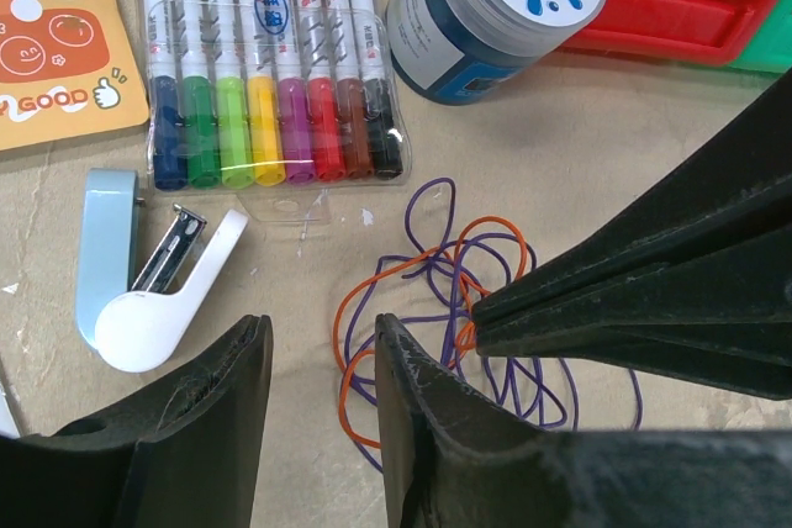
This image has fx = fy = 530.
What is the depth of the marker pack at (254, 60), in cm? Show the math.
Real size ≈ 9.8 cm
Edges: (147, 67), (387, 52)
Apparent size = √((387 − 147)² + (67 − 52)²) = 240 px
Distance = focal length × real size ÷ apparent size = 530 × 9.8 ÷ 240 = 21.6 cm
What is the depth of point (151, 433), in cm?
6.8
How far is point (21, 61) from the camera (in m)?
0.182
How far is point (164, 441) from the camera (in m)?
0.063
